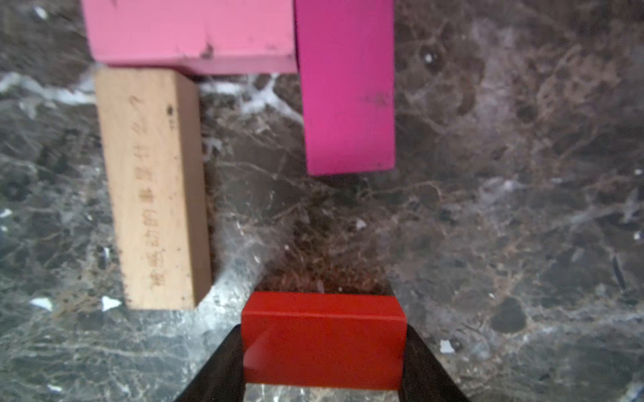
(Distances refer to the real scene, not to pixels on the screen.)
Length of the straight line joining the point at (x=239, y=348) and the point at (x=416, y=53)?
4.7 inches
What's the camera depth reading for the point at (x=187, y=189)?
3.0 inches
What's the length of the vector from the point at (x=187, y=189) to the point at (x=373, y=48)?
2.9 inches
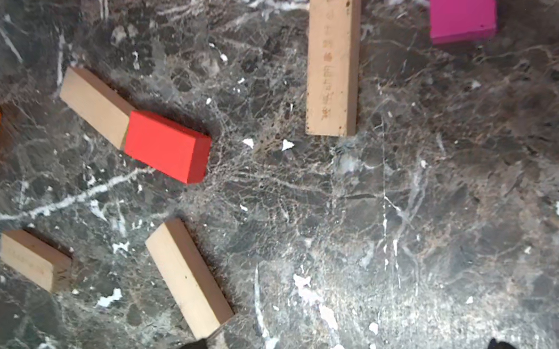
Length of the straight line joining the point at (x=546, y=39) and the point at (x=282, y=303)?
7.9 inches
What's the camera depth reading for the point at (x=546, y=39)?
5.6 inches
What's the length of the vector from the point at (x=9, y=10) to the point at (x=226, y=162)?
10.4 inches
